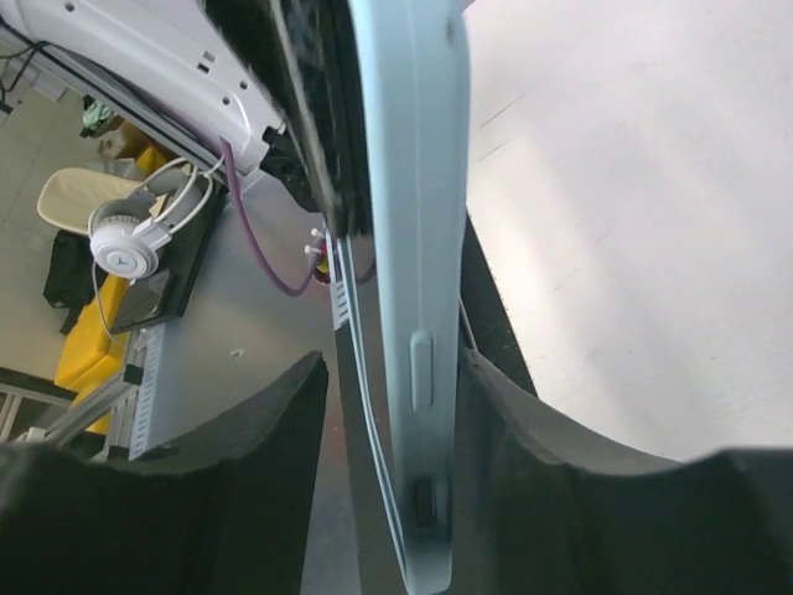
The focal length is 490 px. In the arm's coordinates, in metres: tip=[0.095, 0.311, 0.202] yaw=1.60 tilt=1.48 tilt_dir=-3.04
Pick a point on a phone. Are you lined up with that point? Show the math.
Phone: at (415, 249)
Where the gripper would land, going straight down: (596, 475)
Error right in the picture ≈ 0.053 m, ignoring height (the point only appears left of the landing spot because of the viewpoint)
Error up in the picture ≈ -0.023 m, ignoring height (the point only appears above the landing spot because of the viewpoint)
Picture right, in the arm's axes = (cos(yaw), sin(yaw)) = (cos(1.60), sin(1.60)) = (-0.029, 1.000)
Picture up, in the arm's axes = (-sin(yaw), cos(yaw)) = (-1.000, -0.029)
Move = error right × picture right + error up × picture up = 0.053 × (-0.029, 1.000) + (-0.023) × (-1.000, -0.029) = (0.021, 0.054) m
New position = tip + move = (0.095, 0.311) + (0.021, 0.054) = (0.116, 0.365) m
Length of the move = √(0.021² + 0.054²) = 0.058 m
Lined up (within 0.02 m)? 0.058 ≥ 0.02, so no
